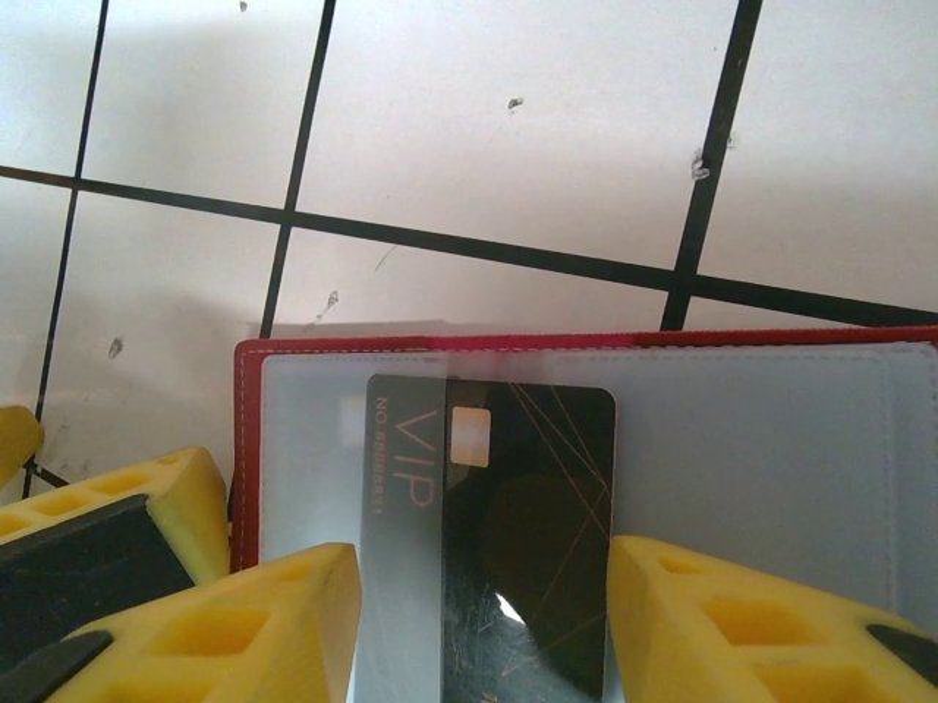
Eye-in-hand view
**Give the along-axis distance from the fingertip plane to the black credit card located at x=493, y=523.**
Along the gripper's pointing direction, the black credit card located at x=493, y=523 lies ahead of the fingertips by 15mm.

